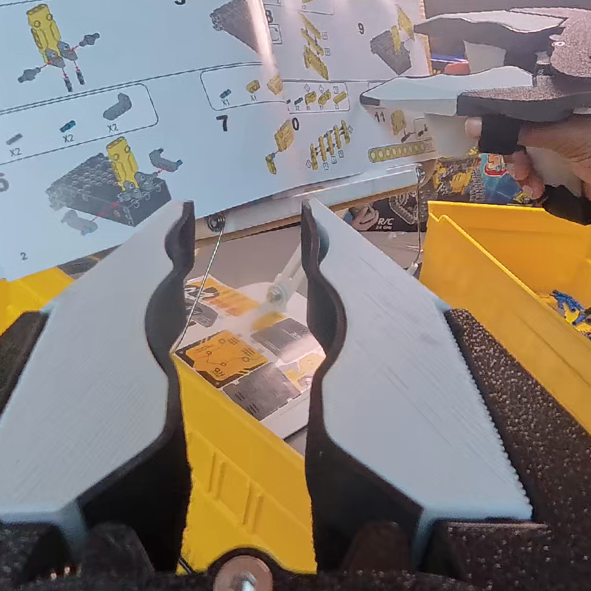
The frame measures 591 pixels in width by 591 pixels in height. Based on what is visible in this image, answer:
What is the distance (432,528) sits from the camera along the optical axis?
6.7 cm

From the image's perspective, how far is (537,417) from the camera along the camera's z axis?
8.0 centimetres

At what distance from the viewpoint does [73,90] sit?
18.5 centimetres

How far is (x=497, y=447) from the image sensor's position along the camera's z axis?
0.075 m

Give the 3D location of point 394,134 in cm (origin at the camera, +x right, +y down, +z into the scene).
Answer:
(6.9, -11.6, 36.8)

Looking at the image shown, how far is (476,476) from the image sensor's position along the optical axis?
7.1cm

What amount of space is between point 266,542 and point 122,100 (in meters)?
0.198

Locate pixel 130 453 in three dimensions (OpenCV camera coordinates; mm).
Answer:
(-22, 21, 69)

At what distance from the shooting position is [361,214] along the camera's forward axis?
2.234 feet

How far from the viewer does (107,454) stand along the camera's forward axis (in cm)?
6.9

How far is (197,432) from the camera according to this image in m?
0.249

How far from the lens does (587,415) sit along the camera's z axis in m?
0.349

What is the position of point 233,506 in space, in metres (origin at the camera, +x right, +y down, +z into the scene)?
(-0.030, 0.095, 0.244)
